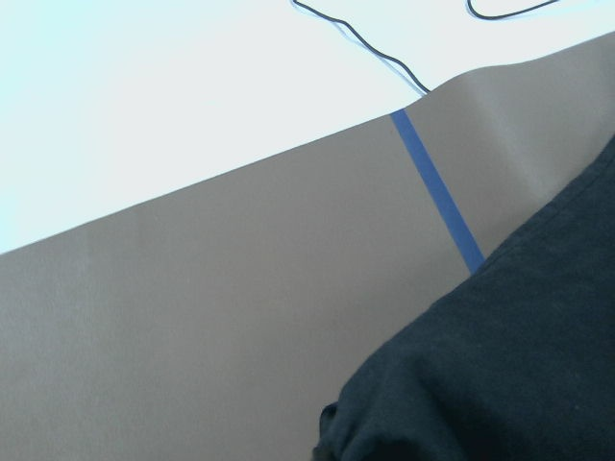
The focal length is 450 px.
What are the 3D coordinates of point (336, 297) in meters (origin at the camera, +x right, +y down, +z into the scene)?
(0.016, 0.036, 0.253)

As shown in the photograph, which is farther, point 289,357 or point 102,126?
point 102,126

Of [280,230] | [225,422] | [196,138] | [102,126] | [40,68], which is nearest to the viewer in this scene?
[225,422]

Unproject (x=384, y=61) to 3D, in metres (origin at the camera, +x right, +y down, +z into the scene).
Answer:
(0.083, -0.185, 0.483)

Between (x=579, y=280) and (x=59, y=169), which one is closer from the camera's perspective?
(x=579, y=280)

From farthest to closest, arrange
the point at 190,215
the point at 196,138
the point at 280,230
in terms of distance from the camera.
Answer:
the point at 196,138
the point at 190,215
the point at 280,230

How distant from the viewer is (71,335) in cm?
27.9

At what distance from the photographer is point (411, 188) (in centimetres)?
27.5

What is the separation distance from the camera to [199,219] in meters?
0.300

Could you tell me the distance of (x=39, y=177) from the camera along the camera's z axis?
1.679 feet

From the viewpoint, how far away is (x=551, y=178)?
10.15 inches

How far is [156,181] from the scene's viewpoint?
46.8cm

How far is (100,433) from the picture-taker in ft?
0.808

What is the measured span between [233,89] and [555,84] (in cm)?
33.7

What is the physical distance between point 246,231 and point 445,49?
32.6 centimetres

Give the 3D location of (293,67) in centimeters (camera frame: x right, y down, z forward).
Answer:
(-1.6, -18.8, 50.8)

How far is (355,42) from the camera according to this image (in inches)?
19.93

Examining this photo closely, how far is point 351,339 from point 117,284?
15.7cm

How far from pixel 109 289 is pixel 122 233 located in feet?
0.134

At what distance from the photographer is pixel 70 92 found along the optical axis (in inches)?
22.64

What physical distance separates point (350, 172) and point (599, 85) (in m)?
0.165

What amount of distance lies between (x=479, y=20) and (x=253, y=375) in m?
0.445
